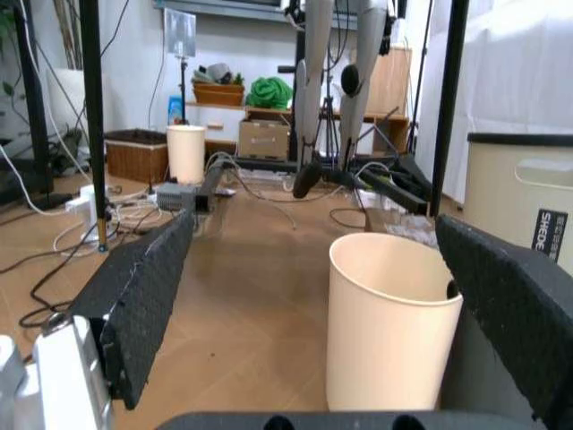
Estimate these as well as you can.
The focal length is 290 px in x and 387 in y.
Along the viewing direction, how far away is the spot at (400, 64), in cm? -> 228.4 cm.
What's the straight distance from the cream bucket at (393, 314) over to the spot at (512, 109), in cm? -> roughly 143.6 cm
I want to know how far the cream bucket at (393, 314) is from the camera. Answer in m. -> Roughly 0.414 m from the viewpoint.
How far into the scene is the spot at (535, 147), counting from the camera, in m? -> The depth is 0.369 m.
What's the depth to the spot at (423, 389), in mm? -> Roughly 447 mm.
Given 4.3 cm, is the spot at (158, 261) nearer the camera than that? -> no
